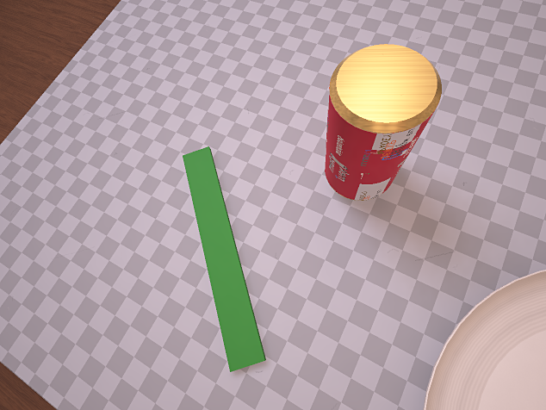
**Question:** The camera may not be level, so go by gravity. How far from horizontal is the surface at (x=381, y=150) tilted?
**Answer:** 90°

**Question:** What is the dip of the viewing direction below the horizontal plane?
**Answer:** 69°

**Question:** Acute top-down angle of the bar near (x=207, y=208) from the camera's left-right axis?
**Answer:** 73°

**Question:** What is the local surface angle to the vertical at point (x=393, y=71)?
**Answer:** 90°

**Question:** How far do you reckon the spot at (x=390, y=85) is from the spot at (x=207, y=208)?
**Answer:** 19.4 cm

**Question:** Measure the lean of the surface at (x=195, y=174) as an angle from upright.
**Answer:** 90°

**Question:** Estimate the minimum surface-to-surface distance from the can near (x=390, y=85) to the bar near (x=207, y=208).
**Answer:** 10.3 cm

